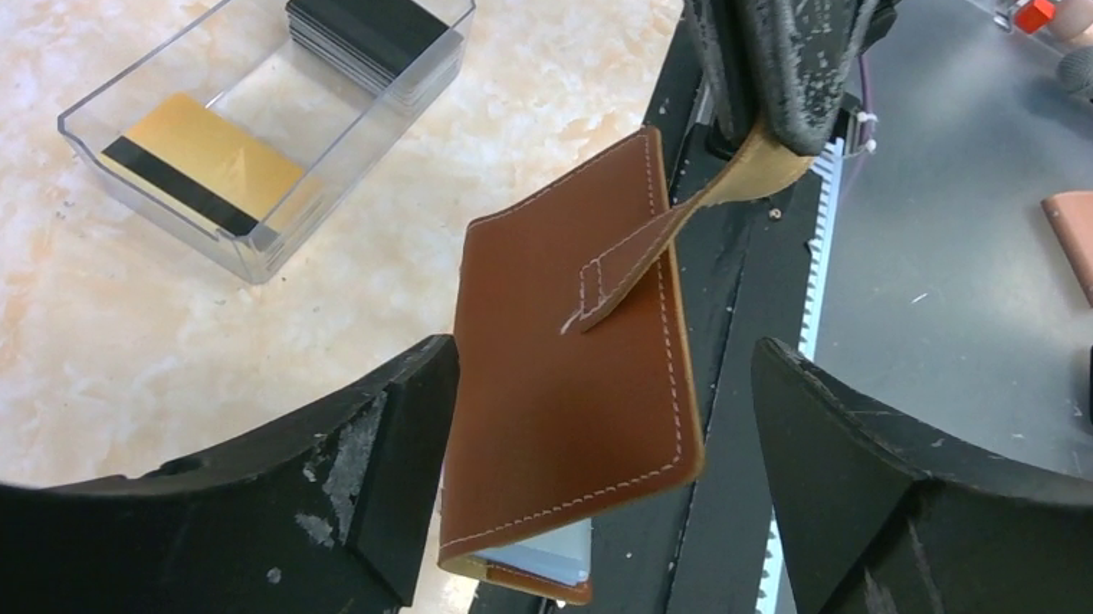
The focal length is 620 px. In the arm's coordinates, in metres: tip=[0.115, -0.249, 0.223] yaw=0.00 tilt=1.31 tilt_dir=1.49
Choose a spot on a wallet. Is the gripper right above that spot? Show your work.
Wallet: pixel (574, 432)
Going straight down, the gripper lands at: (599, 355)
Offset right in the picture: about -0.007 m
Offset up in the picture: about -0.020 m
Picture right, in the arm's axes = (cos(yaw), sin(yaw)) = (cos(0.00), sin(0.00)) = (1.000, 0.000)
Picture up, in the arm's axes = (-sin(yaw), cos(yaw)) = (0.000, 1.000)
Move = offset right * picture right + offset up * picture up = -0.007 * (1.000, 0.000) + (-0.020) * (0.000, 1.000) = (-0.007, -0.020) m
Target = tip + move = (0.115, -0.249) + (-0.007, -0.020) = (0.108, -0.269) m
Distance to move = sqrt((-0.007)^2 + (-0.020)^2) = 0.021 m
Lined up (within 0.02 m)? 0.021 >= 0.02, so no
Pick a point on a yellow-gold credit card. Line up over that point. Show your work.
Yellow-gold credit card: pixel (223, 177)
Going straight down, the gripper lands at: (599, 355)
Offset right in the picture: about -0.144 m
Offset up in the picture: about 0.125 m
Picture right, in the arm's axes = (cos(yaw), sin(yaw)) = (cos(0.00), sin(0.00)) = (1.000, 0.000)
Picture up, in the arm's axes = (-sin(yaw), cos(yaw)) = (0.000, 1.000)
Move = offset right * picture right + offset up * picture up = -0.144 * (1.000, 0.000) + 0.125 * (0.000, 1.000) = (-0.144, 0.125) m
Target = tip + move = (0.115, -0.249) + (-0.144, 0.125) = (-0.029, -0.124) m
Distance to move = sqrt((-0.144)^2 + 0.125^2) = 0.191 m
Already lined up (within 0.02 m)? 0.191 >= 0.02, so no
